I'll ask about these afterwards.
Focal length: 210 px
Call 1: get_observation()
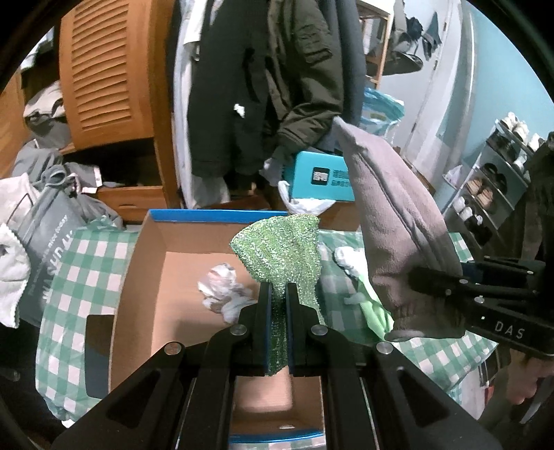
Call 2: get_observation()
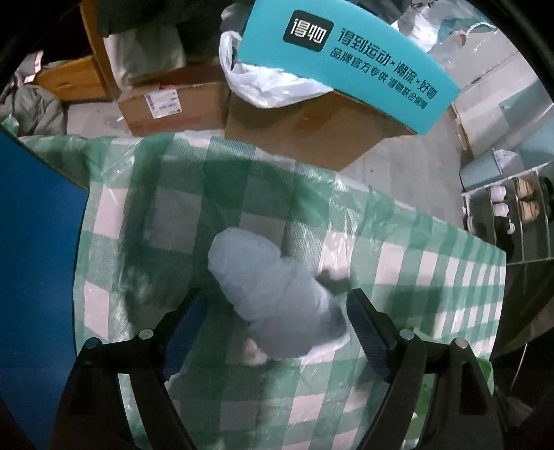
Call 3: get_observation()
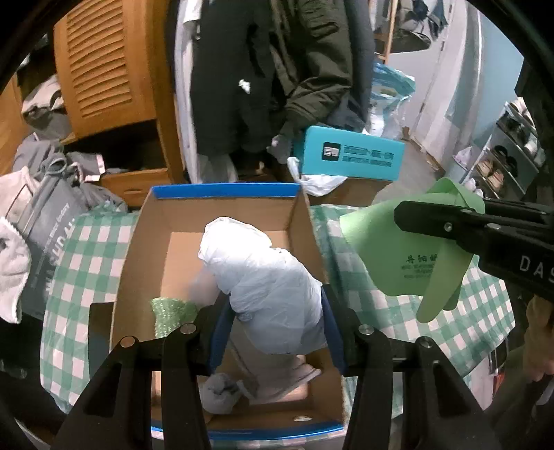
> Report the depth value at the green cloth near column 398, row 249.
About 13.5 centimetres from the camera.
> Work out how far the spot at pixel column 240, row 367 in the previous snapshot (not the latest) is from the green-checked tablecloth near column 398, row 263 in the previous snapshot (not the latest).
roughly 15.6 centimetres
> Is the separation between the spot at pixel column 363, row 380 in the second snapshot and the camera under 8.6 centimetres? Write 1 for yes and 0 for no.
0
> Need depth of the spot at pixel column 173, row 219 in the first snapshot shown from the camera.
Its depth is about 31.1 centimetres.
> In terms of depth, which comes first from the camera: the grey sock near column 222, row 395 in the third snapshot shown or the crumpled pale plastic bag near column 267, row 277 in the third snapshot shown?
The crumpled pale plastic bag is closer.
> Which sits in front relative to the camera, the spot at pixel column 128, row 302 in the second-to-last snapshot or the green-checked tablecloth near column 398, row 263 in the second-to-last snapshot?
The spot at pixel column 128, row 302 in the second-to-last snapshot is the nearer one.
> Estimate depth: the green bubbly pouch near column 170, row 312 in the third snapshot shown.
Roughly 25.6 centimetres.
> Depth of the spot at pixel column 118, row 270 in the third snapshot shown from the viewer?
It's roughly 30.7 centimetres from the lens.
